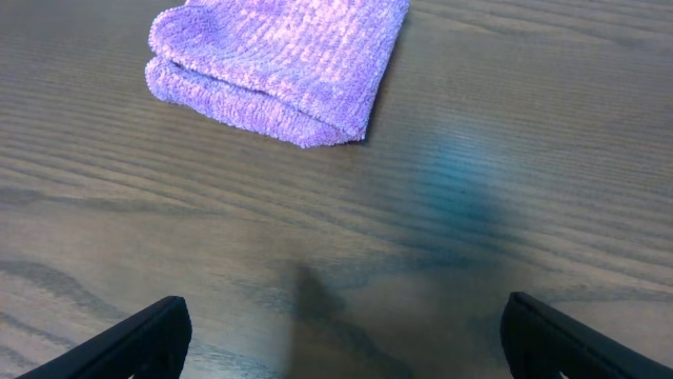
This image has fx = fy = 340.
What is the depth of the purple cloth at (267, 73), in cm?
21.8
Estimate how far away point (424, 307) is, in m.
0.169
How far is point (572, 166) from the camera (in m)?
0.202
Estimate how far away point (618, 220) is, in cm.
18.5
